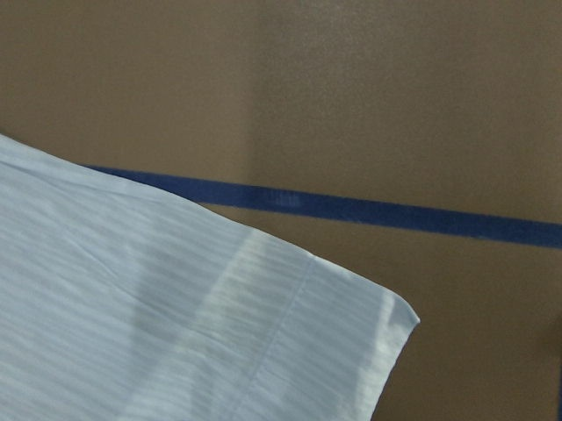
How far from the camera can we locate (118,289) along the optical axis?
169 mm

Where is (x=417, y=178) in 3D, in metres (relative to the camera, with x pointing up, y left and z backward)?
(0.013, -0.057, -0.170)

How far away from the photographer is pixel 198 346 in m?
0.165

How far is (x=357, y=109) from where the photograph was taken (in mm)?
173

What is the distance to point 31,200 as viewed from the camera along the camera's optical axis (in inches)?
6.89

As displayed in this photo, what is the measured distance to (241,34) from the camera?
17.9cm

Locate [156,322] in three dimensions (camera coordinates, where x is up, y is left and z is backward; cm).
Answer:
(-4.7, 5.2, -16.7)

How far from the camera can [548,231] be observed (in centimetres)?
16.5

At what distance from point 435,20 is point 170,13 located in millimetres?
116

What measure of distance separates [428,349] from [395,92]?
0.107m

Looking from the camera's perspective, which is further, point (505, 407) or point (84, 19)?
point (84, 19)

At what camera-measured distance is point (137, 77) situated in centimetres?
17.9

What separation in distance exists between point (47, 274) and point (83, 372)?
0.043 metres

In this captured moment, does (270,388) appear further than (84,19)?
No

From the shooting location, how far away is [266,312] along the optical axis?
0.165 meters

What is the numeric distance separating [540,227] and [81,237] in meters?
0.191

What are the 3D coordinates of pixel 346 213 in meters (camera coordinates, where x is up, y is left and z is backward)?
(-0.002, -0.027, -0.170)

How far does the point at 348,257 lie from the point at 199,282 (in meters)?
0.062

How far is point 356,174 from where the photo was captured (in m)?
0.171

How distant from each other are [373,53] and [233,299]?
121 mm
